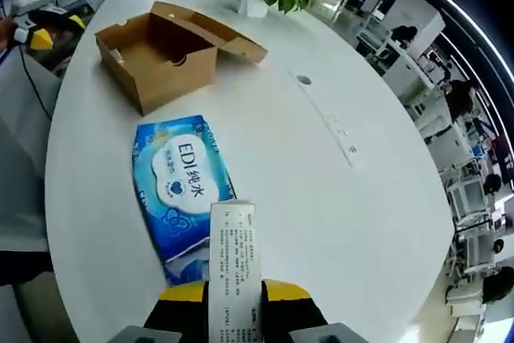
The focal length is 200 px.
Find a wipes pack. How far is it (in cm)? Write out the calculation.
Pixel: (179, 170)
Opposite edges: (144, 211), (230, 182)
Span in pixels = sqrt((230 - 144)^2 + (211 - 182)^2) = 91 px
True span ≈ 10.9 cm
Distance from the camera = focal length * true span / span in pixels = 200 * 10.9 / 91 = 24.0 cm
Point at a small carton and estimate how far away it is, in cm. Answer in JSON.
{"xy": [158, 55], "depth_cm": 35.0}
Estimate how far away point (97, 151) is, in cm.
25.6
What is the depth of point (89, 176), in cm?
24.2
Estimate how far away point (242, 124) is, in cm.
32.4
